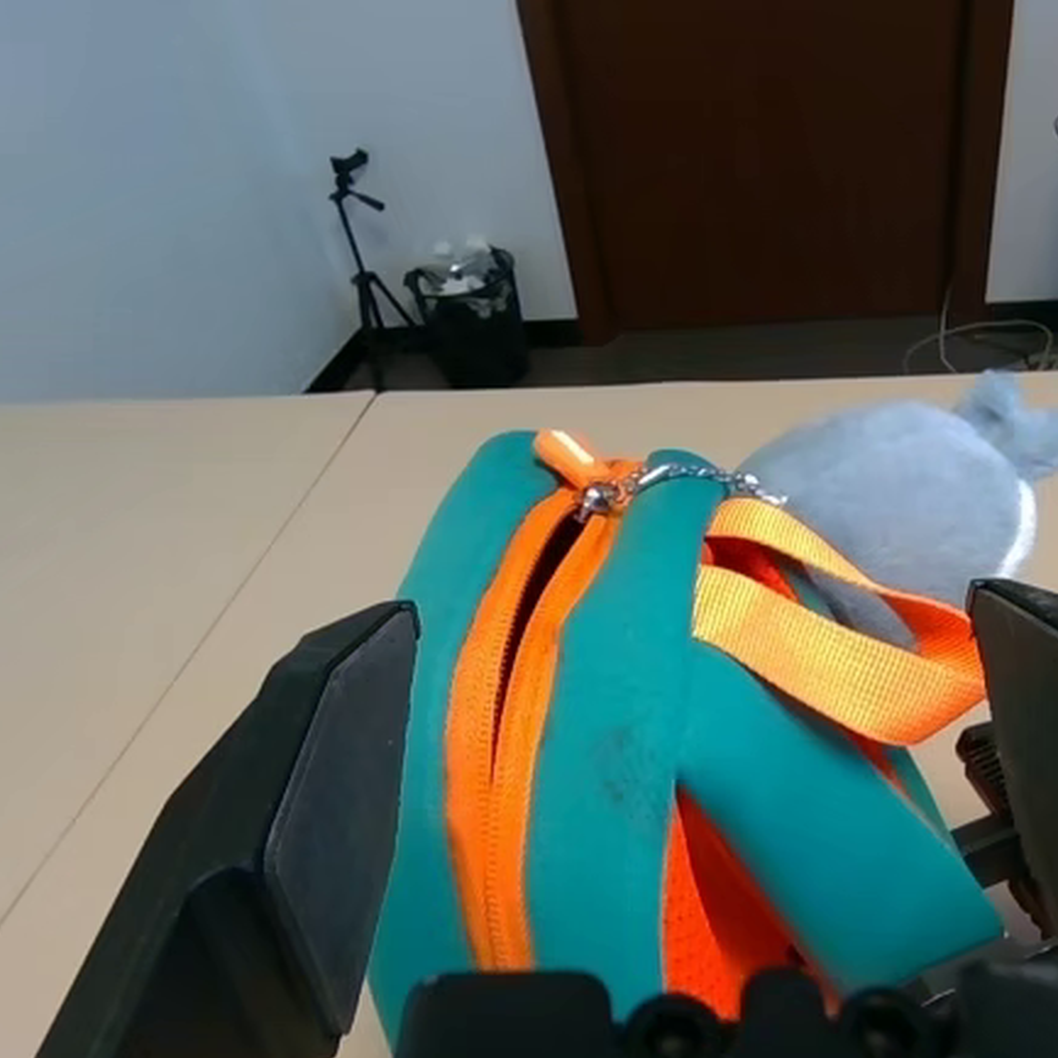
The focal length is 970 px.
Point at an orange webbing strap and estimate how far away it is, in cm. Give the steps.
Pixel: (897, 695)
Opposite edges: (722, 567), (971, 708)
Apparent size = sqrt((971 - 722)^2 + (708 - 567)^2) = 286 px
Physical size ≈ 6.1 cm
Depth = focal length * physical size / apparent size = 970 * 6.1 / 286 = 20.7 cm
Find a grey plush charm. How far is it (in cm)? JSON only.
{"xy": [912, 487], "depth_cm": 25.8}
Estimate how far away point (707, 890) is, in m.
0.203
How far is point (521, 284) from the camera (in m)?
2.393
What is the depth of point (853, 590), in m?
0.227
